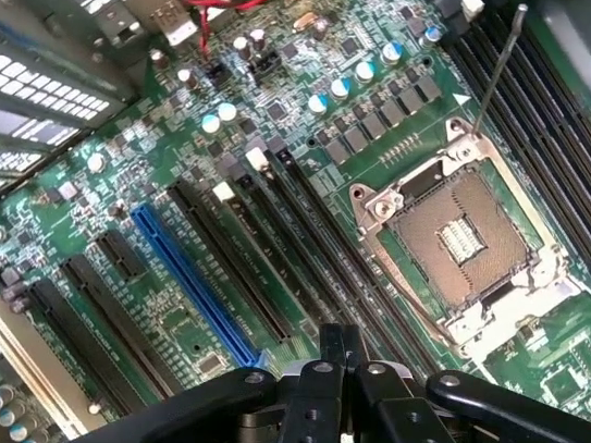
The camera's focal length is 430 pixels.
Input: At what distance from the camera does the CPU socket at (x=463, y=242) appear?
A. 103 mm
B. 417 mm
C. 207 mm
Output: C
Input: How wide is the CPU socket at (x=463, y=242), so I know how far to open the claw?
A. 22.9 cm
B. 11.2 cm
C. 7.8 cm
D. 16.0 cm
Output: C
